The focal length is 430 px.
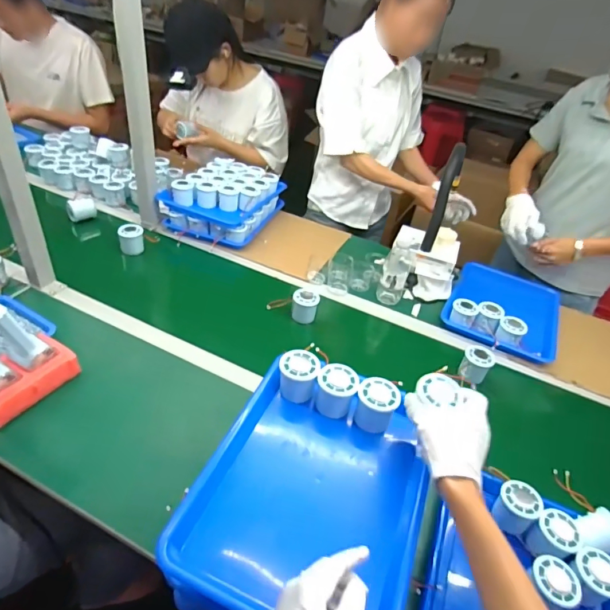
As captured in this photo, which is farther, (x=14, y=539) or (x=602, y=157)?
(x=602, y=157)

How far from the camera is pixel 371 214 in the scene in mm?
1420

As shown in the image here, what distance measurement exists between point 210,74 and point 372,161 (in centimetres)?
60.7

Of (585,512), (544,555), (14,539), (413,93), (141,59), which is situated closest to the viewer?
(544,555)

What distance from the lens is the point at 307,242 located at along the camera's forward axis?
4.008 ft

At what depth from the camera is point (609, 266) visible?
3.600ft

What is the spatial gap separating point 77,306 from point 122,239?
22.3 cm

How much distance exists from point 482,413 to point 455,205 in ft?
3.215

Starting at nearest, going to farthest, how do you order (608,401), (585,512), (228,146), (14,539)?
(585,512), (14,539), (608,401), (228,146)

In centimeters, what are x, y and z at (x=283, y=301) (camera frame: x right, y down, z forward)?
(-5.0, -0.7, 98.3)

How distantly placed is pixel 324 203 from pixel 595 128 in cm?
74.7

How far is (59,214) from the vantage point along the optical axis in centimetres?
141.6

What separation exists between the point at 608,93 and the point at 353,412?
3.376ft

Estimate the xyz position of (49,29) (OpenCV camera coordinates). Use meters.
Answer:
(-0.918, -0.990, 1.532)

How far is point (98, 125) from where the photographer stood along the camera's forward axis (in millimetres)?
1776

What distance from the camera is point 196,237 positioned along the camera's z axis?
3.724 feet

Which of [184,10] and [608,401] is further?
[184,10]

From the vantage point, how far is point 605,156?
1.020 metres

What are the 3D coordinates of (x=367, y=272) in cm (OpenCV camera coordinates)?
(15.9, -8.3, 109.2)

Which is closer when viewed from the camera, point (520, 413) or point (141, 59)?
point (141, 59)

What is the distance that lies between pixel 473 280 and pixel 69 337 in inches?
39.01

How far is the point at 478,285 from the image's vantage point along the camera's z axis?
114.8cm

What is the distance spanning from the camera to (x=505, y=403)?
1.361 meters
